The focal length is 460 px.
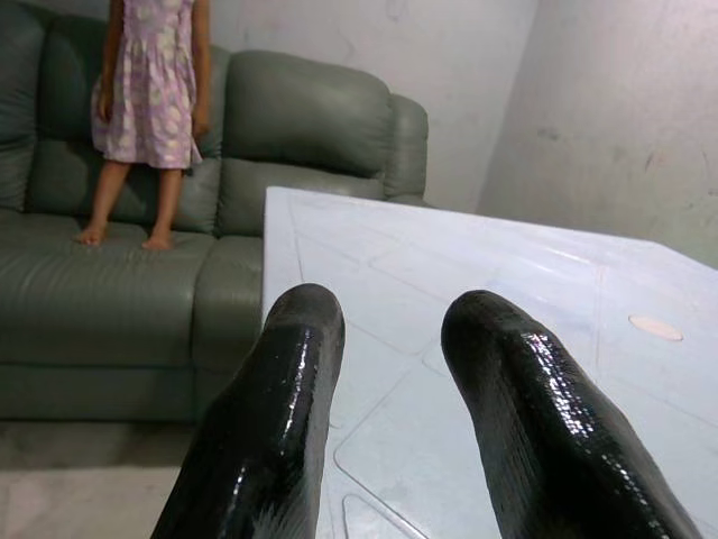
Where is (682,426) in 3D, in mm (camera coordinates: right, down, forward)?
(212, 106, 304)

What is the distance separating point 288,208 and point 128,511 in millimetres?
702

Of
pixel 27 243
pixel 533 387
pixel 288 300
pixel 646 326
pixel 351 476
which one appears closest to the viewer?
pixel 533 387

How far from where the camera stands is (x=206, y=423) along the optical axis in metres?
0.061

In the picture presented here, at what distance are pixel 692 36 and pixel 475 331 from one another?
1336mm

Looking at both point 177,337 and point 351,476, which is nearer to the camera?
point 351,476

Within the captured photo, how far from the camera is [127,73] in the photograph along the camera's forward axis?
112.4 centimetres

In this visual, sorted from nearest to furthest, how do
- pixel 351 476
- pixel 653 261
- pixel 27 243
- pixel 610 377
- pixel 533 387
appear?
pixel 533 387 → pixel 351 476 → pixel 610 377 → pixel 653 261 → pixel 27 243

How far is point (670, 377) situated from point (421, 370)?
0.725 feet

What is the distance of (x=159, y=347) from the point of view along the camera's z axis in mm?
916

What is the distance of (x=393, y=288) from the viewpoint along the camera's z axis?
1.418 feet

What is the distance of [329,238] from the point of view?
0.540 m

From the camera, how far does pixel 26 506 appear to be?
0.861 m

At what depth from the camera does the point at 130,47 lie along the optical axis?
3.655 feet

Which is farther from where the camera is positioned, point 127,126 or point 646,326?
point 127,126

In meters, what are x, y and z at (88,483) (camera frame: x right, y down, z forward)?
(-0.560, 0.437, 0.922)

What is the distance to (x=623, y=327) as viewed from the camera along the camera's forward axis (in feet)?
1.494

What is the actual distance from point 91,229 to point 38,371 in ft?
1.096

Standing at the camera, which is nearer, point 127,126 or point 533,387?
point 533,387

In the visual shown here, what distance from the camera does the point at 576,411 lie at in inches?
2.46

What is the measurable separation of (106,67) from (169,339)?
0.739m

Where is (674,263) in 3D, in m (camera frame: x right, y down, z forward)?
(0.514, -0.007, 0.757)

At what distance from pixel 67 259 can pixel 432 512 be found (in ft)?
3.165
